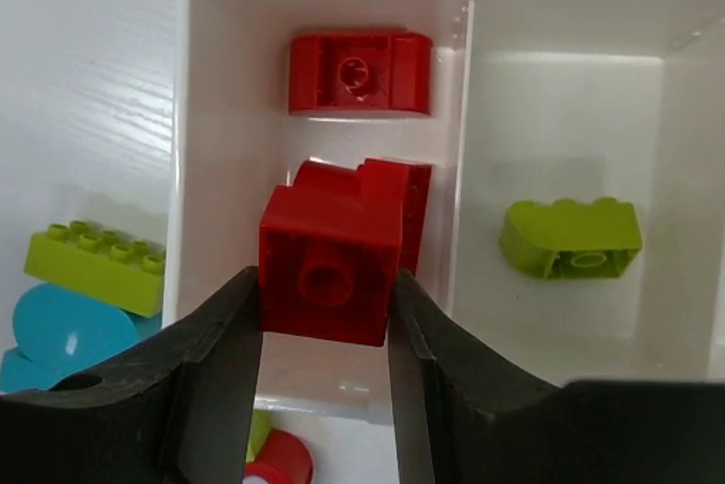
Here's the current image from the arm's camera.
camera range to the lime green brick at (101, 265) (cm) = 24.4
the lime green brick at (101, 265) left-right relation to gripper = left
